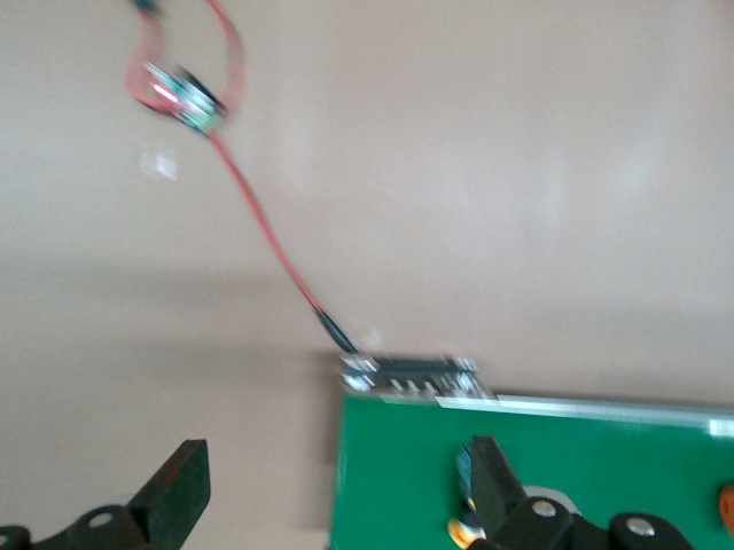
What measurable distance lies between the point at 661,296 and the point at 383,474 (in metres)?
0.339

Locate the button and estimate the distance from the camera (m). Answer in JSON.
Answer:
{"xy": [461, 534], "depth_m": 0.390}

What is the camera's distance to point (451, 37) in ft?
1.357

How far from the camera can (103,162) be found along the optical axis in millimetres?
399

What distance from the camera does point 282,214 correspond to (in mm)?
418

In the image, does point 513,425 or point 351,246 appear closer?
point 513,425

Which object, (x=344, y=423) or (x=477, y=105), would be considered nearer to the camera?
(x=344, y=423)

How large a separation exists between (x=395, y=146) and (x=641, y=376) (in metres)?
0.354

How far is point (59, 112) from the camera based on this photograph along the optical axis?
1.282 feet

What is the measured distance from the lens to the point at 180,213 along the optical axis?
1.343 feet

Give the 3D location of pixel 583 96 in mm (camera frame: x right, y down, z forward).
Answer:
(208, -179, 431)

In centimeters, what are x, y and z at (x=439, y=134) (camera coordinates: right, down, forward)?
(6.6, -13.9, 42.3)

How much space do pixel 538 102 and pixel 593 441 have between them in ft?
1.049

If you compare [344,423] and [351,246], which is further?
[351,246]

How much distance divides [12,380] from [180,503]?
0.401 m

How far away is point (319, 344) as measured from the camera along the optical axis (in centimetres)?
43.4

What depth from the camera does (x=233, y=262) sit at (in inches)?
16.48

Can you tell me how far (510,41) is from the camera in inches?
16.49
